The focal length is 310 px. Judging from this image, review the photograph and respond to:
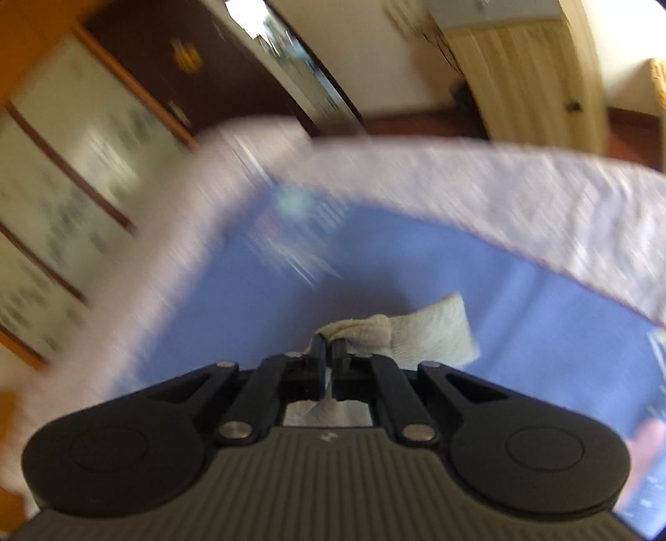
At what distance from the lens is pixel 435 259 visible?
31.7 cm

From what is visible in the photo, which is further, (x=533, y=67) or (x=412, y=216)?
(x=533, y=67)

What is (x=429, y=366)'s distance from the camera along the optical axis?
8.6cm

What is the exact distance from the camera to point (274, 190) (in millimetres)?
728

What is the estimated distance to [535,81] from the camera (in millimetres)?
574

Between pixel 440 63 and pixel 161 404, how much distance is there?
1569mm

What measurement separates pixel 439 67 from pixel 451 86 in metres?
0.108

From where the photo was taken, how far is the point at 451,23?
2.001 ft

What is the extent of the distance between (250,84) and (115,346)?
2351 mm

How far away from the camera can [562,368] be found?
174mm

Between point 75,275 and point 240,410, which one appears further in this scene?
point 75,275

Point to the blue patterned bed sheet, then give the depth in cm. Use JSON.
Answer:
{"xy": [257, 291], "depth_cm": 51.2}

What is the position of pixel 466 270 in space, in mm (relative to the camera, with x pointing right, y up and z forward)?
(141, -3, 283)

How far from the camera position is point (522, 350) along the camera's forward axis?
0.673ft

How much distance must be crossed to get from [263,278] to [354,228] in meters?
0.182

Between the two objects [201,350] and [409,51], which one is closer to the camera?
[201,350]

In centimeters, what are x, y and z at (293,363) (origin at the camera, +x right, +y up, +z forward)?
(-0.9, -3.0, 9.4)

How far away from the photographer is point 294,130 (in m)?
0.805
